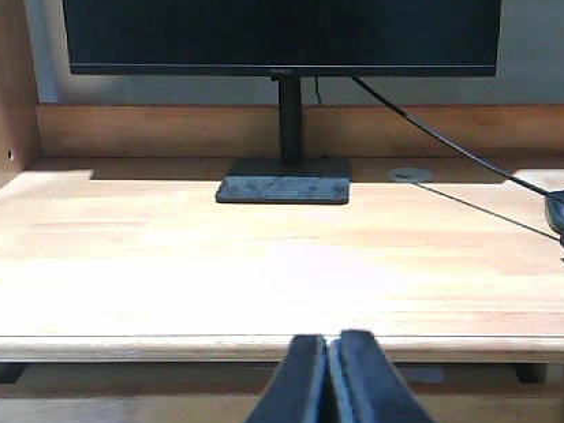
(1) Estimate, in the real 3D scene, the distance from the surface at (131,138) to the surface at (227,33).
Solution: 0.29 m
(2) Camera distance of the surface at (187,370)?
Solution: 0.61 m
(3) Which is farther away in this picture, the surface at (114,352) or the surface at (241,182)?
Solution: the surface at (241,182)
(4) How far into the scene is the surface at (227,33), counting from the camera?
Solution: 0.85 m
(5) How far from the camera would you say the surface at (226,410) is?
Solution: 0.61 m
(6) Determine whether the surface at (346,412) is positioned farther from the camera than the surface at (131,138). Yes or no?
Solution: no
